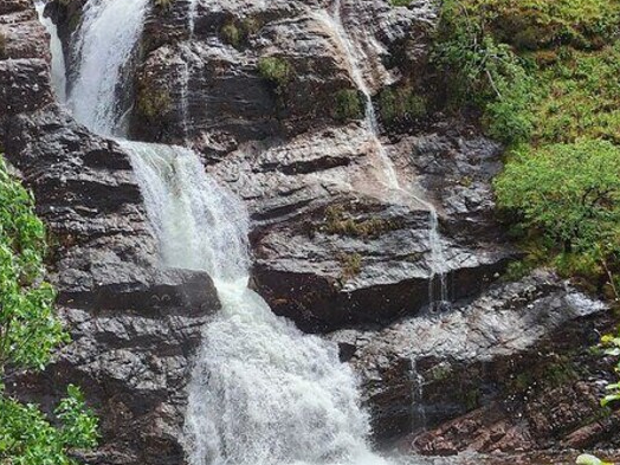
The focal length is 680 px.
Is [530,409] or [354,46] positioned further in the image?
[354,46]

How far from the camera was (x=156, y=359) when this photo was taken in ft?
59.7

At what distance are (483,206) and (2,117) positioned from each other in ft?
52.9

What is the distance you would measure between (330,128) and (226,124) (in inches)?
153

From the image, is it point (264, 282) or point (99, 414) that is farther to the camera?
point (264, 282)

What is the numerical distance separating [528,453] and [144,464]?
971cm

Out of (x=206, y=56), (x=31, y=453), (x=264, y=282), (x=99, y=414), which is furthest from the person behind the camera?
(x=206, y=56)

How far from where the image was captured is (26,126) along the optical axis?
2212cm

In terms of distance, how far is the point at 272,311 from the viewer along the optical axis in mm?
20289

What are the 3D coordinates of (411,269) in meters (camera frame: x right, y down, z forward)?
(3.04, 1.11, 20.67)

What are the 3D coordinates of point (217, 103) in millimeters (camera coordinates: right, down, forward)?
(-3486, -4821, 25391)

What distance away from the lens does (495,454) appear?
57.4 ft

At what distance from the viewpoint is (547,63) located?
95.4 ft

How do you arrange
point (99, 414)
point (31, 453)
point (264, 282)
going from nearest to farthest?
point (31, 453) → point (99, 414) → point (264, 282)

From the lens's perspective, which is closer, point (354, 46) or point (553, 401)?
point (553, 401)

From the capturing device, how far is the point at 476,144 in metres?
25.1

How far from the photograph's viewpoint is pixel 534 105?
26.7 m

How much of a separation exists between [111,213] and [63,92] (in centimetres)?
1077

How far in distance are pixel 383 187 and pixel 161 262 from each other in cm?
804

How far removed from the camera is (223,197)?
22.9 metres

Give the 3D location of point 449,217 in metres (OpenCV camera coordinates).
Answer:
(4.46, -0.49, 22.09)

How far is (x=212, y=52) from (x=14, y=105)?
306 inches

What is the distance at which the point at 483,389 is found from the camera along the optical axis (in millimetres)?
18768
